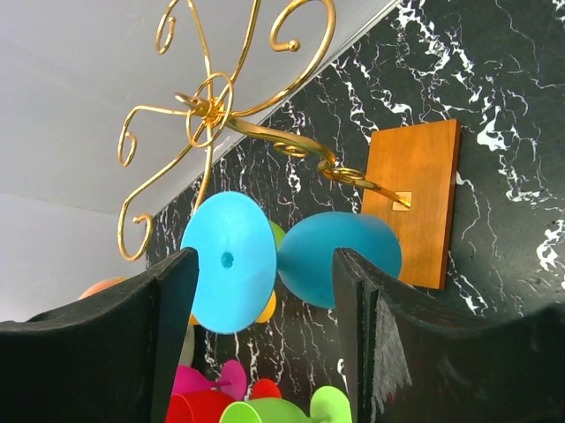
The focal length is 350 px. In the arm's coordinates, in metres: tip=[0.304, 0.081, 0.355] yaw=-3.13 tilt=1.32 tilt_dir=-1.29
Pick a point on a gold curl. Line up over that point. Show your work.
Gold curl: at (291, 46)
Going straight down, the gripper lands at: (491, 299)
Gap right in the picture: about 0.016 m (measured in the arm's xy plane; from this camera angle, the point appears left of the landing spot)
Gap up in the picture: about 0.103 m
Picture right, in the arm's axes = (cos(yaw), sin(yaw)) = (cos(-3.13), sin(-3.13)) = (-1.000, -0.012)
Picture up, in the arm's axes = (-sin(yaw), cos(yaw)) = (0.012, -1.000)
Move = gap right * picture right + gap up * picture up = 0.016 * (-1.000, -0.012) + 0.103 * (0.012, -1.000) = (-0.015, -0.103) m
Goal = tip + move = (0.304, 0.081) + (-0.015, -0.103) = (0.289, -0.022) m
Distance to move = sqrt((-0.015)^2 + (-0.103)^2) = 0.104 m
Already lined up (within 0.02 m)? 0.104 >= 0.02, so no
